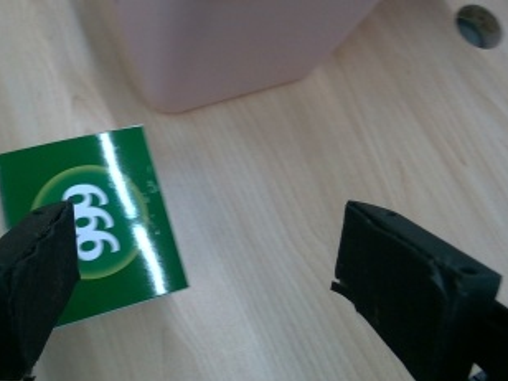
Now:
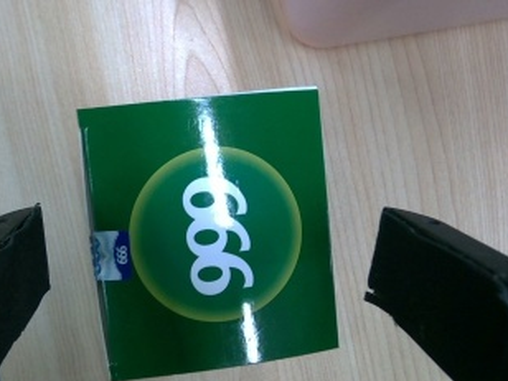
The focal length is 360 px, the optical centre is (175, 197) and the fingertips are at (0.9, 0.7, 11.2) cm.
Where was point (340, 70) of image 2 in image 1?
[194, 125]
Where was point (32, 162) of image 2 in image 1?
out of view
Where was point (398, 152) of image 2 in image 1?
[249, 173]
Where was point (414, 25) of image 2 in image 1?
[237, 86]
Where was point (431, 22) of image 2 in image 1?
[249, 83]
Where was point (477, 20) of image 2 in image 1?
[279, 81]
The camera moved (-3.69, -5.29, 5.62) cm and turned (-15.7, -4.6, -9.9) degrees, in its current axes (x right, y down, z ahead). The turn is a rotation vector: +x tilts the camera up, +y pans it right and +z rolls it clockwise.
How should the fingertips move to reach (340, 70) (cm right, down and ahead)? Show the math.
In image 1: (194, 125)
Lens distortion: small
Corrected for the turn = (194, 125) rotated by (15.7, 4.6, 9.9) degrees = (249, 20)
Parallax in x = 249 - 340 = -91 px
Pixels from centre = 249 - 175 = 74 px
Depth = (focal length * move right - pixels from centre * move ahead) / parallax = (360 * (-3.69) - 74 * 5.62) / (-91) = (-1328.4 - 415.88) / (-91) = -1744.28 / (-91) = 19.2 cm
Right of the camera: about 8.9 cm
Down from the camera: about -6.9 cm
Offset = (right, down, depth) - fingertips = (8.9, -6.9, 19.2) - (0.9, 0.7, 11.2) = (8.0, -7.6, 8.0) cm
If I closed now, would that point be between the fingertips? no
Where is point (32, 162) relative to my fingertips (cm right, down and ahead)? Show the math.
In image 1: out of view, so can't triangulate
Depth by eye: about 17.8 cm
Right of the camera = (x - centre x) * depth / focal length = (32 - 175) * 17.8 / 360 = -7.1 cm
Down from the camera = (y - centre y) * depth / focal length = (162 - 197) * 17.8 / 360 = -1.7 cm
Offset = (right, down, depth) - fingertips = (-7.1, -1.7, 17.8) - (0.9, 0.7, 11.2) = (-8.0, -2.4, 6.6) cm
If I closed now, would that point be between the fingertips? no
